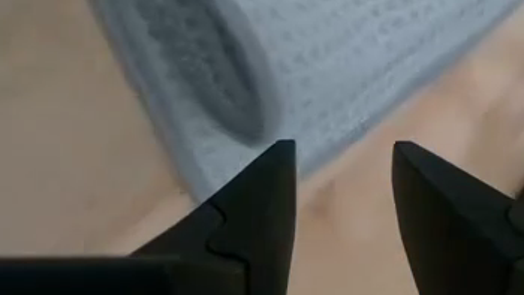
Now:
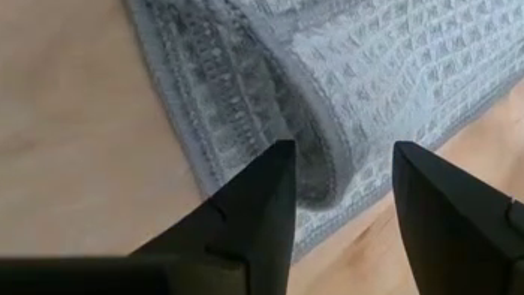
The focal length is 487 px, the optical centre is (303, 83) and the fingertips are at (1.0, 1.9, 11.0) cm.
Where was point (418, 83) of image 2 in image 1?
[366, 40]
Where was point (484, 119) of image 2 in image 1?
[443, 77]
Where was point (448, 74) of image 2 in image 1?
[399, 29]
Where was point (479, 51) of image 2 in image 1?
[431, 9]
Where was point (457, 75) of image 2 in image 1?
[409, 31]
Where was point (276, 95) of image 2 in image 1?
[218, 38]
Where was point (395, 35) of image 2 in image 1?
out of view
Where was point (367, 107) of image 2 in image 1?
[312, 53]
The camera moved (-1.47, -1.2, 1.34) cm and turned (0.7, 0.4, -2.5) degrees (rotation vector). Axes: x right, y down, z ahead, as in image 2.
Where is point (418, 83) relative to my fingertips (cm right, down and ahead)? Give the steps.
Match in image 1: (366, 40)
Lens distortion: small
Corrected for the turn = (366, 40) rotated by (-0.7, -0.4, 2.5) degrees = (364, 49)
Shift in x = 364 - 418 = -54 px
Pixels from centre = 364 - 303 = 61 px
Depth = (focal length · move right - pixels from centre · move ahead) / shift = (487 · (-1.47) - 61 · 1.34) / (-54) = (-715.89 - 81.74) / (-54) = -797.63 / (-54) = 14.8 cm
Right of the camera = (x - centre x) · depth / focal length = (418 - 303) · 14.8 / 487 = 3.5 cm
Down from the camera = (y - centre y) · depth / focal length = (83 - 83) · 14.8 / 487 = 0.0 cm
From the fingertips = (right, down, depth) - fingertips = (3.5, 0.0, 14.8) - (1.0, 1.9, 11.0) = (2.5, -1.9, 3.8) cm
Between the fingers? no
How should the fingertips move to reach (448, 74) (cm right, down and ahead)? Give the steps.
Match in image 1: (399, 29)
Lens distortion: small
Corrected for the turn = (399, 29) rotated by (-0.7, -0.4, 2.5) degrees = (397, 39)
Shift in x = 397 - 448 = -51 px
Pixels from centre = 397 - 303 = 94 px
Depth = (focal length · move right - pixels from centre · move ahead) / shift = (487 · (-1.47) - 94 · 1.34) / (-51) = (-715.89 - 125.96) / (-51) = -841.85 / (-51) = 16.5 cm
Right of the camera = (x - centre x) · depth / focal length = (448 - 303) · 16.5 / 487 = 4.9 cm
Down from the camera = (y - centre y) · depth / focal length = (74 - 83) · 16.5 / 487 = -0.3 cm
From the fingertips = (right, down, depth) - fingertips = (4.9, -0.3, 16.5) - (1.0, 1.9, 11.0) = (3.9, -2.2, 5.5) cm
Between the fingers? no
